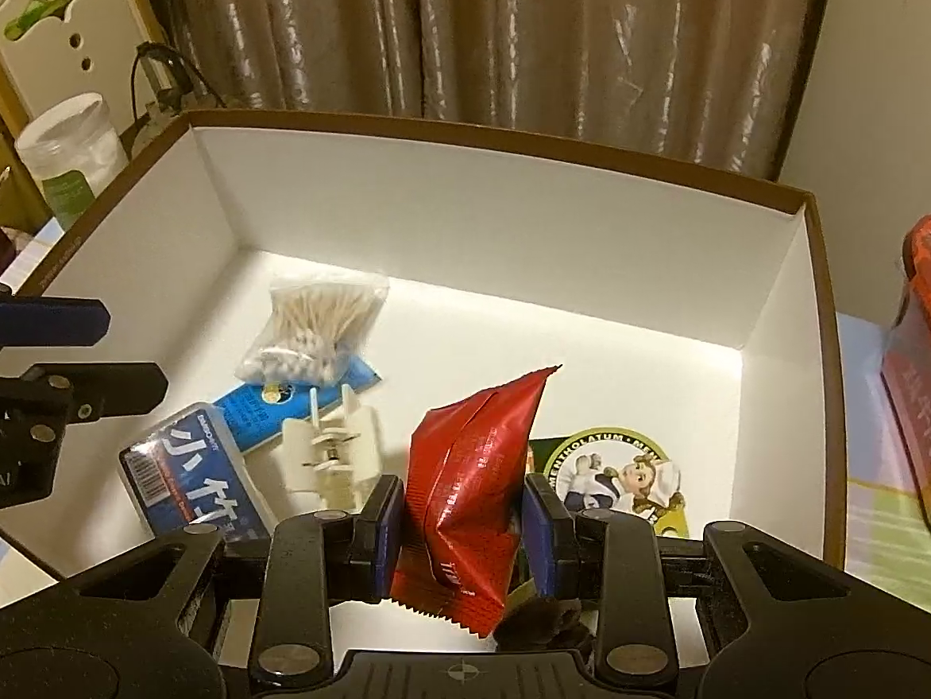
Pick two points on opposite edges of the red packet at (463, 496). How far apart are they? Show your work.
Physical span ≈ 5.4 cm
Edge pixels: (438, 615), (487, 390)
Span in the image = √((487 − 438)² + (615 − 390)²) = 230 px
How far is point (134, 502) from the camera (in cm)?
22.7
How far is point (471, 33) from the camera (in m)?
1.155
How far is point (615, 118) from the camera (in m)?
1.206
